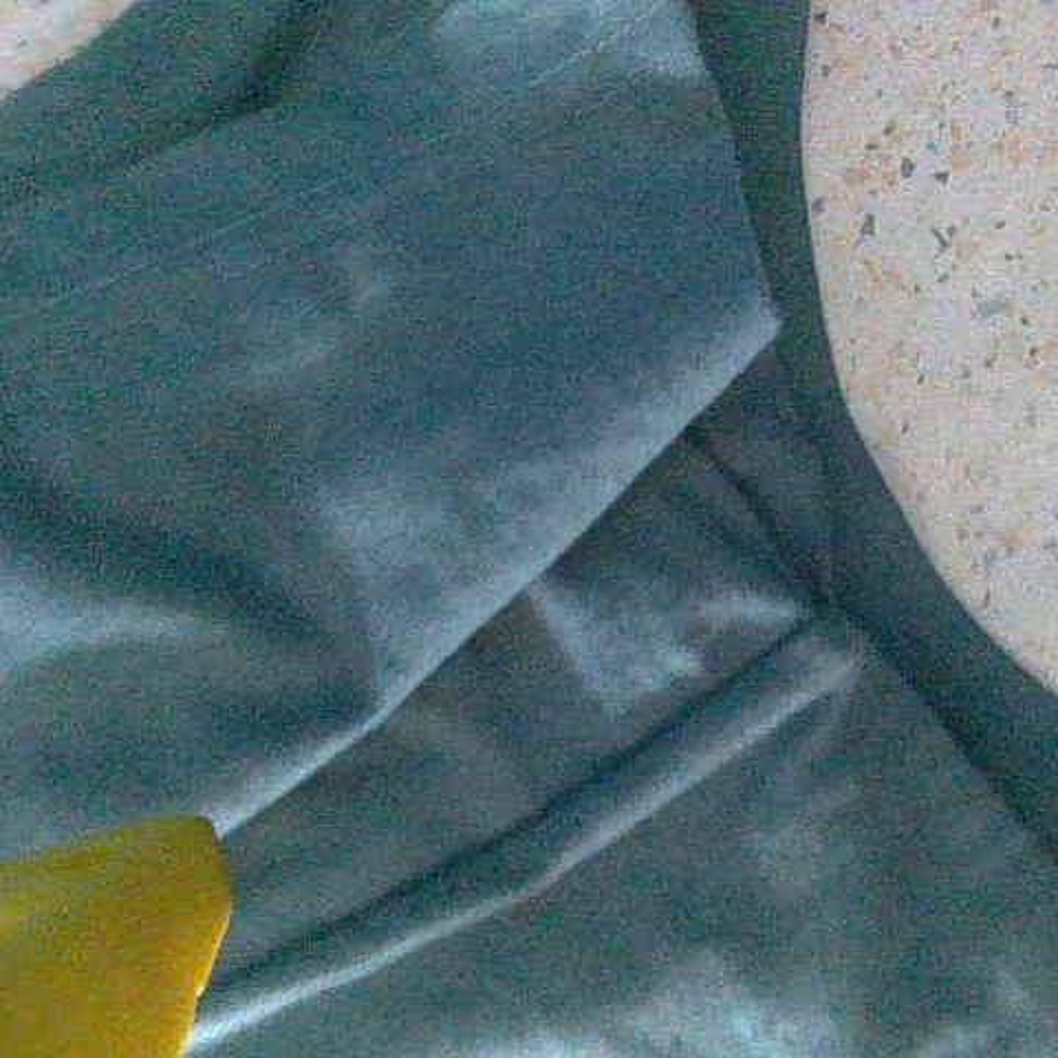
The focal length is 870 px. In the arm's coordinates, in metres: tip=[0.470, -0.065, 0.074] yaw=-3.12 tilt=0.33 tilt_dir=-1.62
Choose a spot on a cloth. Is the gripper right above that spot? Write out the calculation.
Cloth: at (417, 516)
Where the gripper would land: (642, 708)
Offset right in the picture ≈ -0.034 m
Offset up in the picture ≈ 0.033 m
Picture right, in the arm's axes = (cos(yaw), sin(yaw)) = (cos(-3.12), sin(-3.12)) = (-1.000, -0.022)
Picture up, in the arm's axes = (-sin(yaw), cos(yaw)) = (0.022, -1.000)
Move = offset right × picture right + offset up × picture up = -0.034 × (-1.000, -0.022) + 0.033 × (0.022, -1.000) = (0.035, -0.032) m
Target = tip + move = (0.470, -0.065) + (0.035, -0.032) = (0.505, -0.097) m
Distance to move = √(0.035² + (-0.032)²) = 0.047 m
Lined up (within 0.02 m)? 0.047 ≥ 0.02, so no
